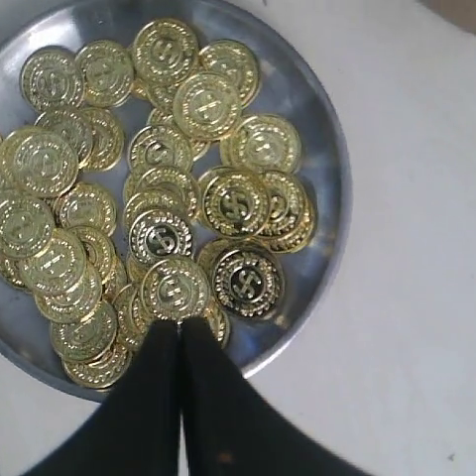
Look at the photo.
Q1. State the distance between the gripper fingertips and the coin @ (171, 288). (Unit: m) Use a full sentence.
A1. The gap between the jaw tips and the coin @ (171, 288) is about 0.116 metres.

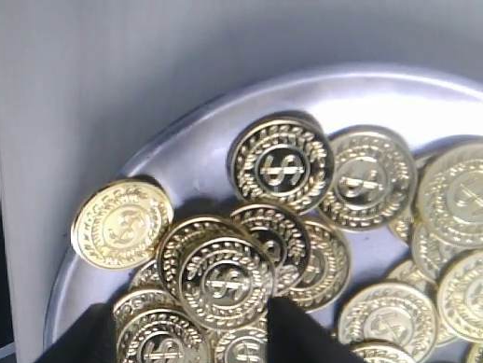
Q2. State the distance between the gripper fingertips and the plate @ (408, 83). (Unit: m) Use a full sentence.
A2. The gap between the jaw tips and the plate @ (408, 83) is about 0.098 metres.

